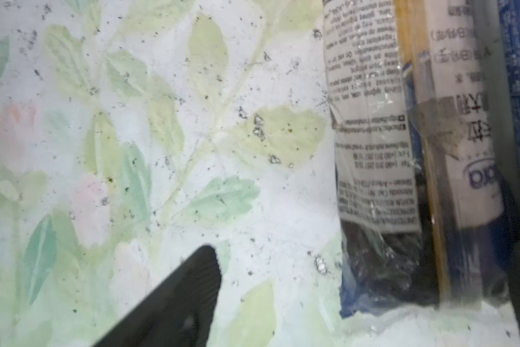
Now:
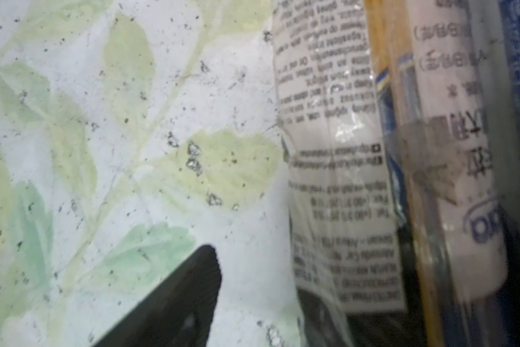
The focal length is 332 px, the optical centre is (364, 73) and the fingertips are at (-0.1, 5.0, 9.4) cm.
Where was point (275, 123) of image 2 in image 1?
[322, 101]
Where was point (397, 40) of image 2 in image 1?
[418, 40]
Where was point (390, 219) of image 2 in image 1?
[411, 168]
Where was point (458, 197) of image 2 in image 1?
[460, 155]
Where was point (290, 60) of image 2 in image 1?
[339, 54]
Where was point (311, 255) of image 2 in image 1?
[353, 195]
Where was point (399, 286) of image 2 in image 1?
[416, 214]
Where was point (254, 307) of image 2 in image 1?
[305, 240]
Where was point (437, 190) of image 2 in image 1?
[444, 149]
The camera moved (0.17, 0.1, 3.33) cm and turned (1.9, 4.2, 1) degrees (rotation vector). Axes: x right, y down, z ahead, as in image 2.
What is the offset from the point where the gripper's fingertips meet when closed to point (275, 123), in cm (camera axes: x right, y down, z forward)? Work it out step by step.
In image 1: (322, 101)
Lens distortion: small
Corrected for the turn = (322, 101) rotated by (-1.9, -4.2, -1) degrees = (297, 113)
Shift in x = 297 - 275 = 22 px
Pixels from centre = 297 - 364 = -67 px
Depth = (focal length × move right - pixels from centre × move ahead) / shift = (332 × 0.17 - (-67) × 3.33) / 22 = (56.44 - (-223.11)) / 22 = 279.55 / 22 = 12.7 cm
Right of the camera = (x - centre x) × depth / focal length = (275 - 364) × 12.7 / 332 = -3.4 cm
Down from the camera = (y - centre y) × depth / focal length = (123 - 73) × 12.7 / 332 = 1.9 cm
From the fingertips = (right, down, depth) - fingertips = (-3.4, 1.9, 12.7) - (-0.1, 5.0, 9.4) = (-3.3, -3.1, 3.3) cm
Between the fingers? no
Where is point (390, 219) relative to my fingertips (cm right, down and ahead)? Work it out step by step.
In image 1: (411, 168)
Lens distortion: small
Corrected for the turn = (411, 168) rotated by (-1.9, -4.2, -1) degrees = (388, 179)
Shift in y = 179 - 219 = -40 px
Pixels from centre = 179 - 73 = 106 px
Depth = (focal length × move down - pixels from centre × move ahead) / shift = (332 × 0.1 - 106 × 3.33) / (-40) = (33.2 - 352.98) / (-40) = -319.78 / (-40) = 8.0 cm
Right of the camera ≈ 0.6 cm
Down from the camera ≈ 3.3 cm
From the fingertips = (right, down, depth) - fingertips = (0.6, 3.3, 8.0) - (-0.1, 5.0, 9.4) = (0.7, -1.7, -1.4) cm
Between the fingers? no
